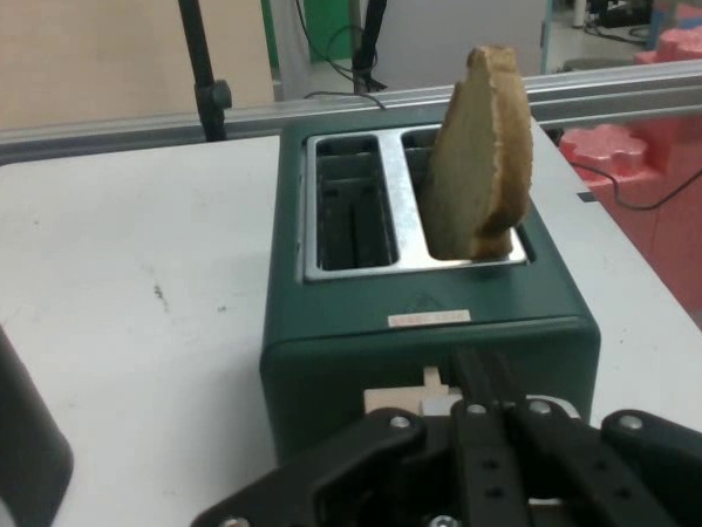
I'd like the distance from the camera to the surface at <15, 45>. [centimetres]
101.1
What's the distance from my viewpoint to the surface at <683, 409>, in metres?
0.434
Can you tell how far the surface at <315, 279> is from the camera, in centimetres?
29.4
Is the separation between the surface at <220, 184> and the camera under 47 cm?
No.
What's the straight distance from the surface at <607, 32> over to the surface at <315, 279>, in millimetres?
3041
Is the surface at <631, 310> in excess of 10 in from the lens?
Yes.
